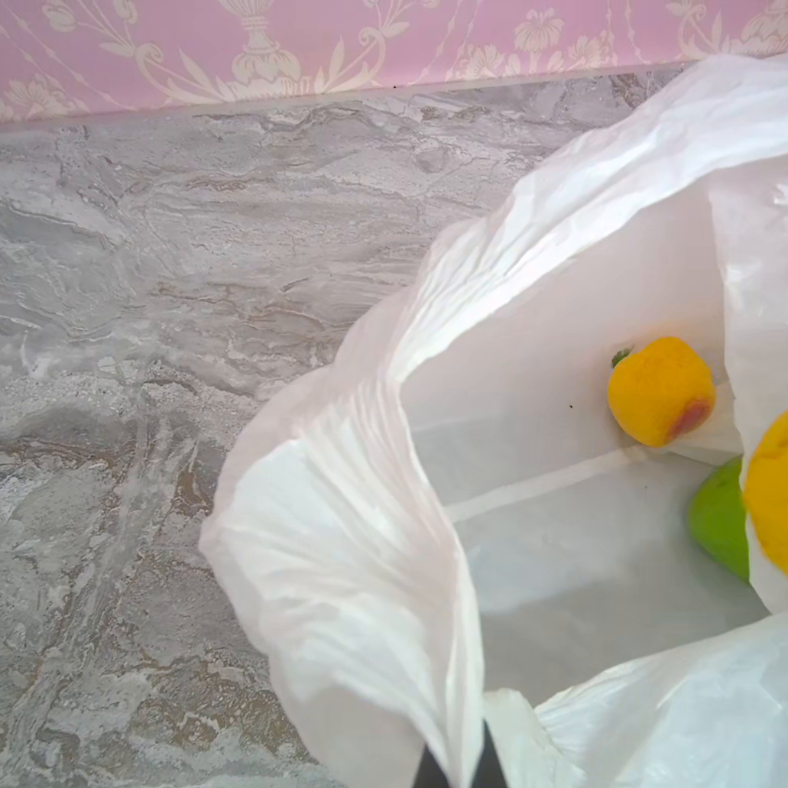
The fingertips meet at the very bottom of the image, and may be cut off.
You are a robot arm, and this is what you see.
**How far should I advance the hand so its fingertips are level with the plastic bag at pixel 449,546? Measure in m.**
0.015 m

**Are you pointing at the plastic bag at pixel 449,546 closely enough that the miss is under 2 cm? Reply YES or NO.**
NO

